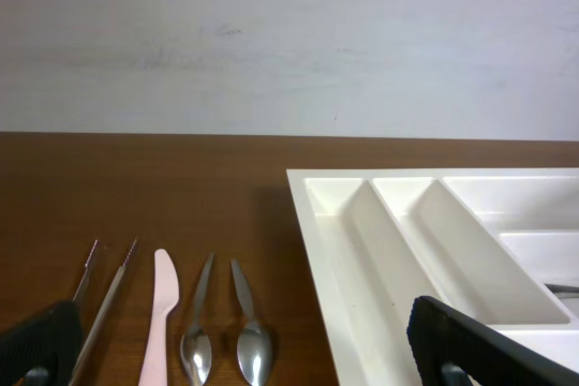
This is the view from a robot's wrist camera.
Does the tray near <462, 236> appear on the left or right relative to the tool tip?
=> right
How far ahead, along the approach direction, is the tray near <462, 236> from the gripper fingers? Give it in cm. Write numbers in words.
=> twenty-three centimetres
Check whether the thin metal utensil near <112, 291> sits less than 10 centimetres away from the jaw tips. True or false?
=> false
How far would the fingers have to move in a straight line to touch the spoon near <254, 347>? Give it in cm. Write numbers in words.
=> eighteen centimetres
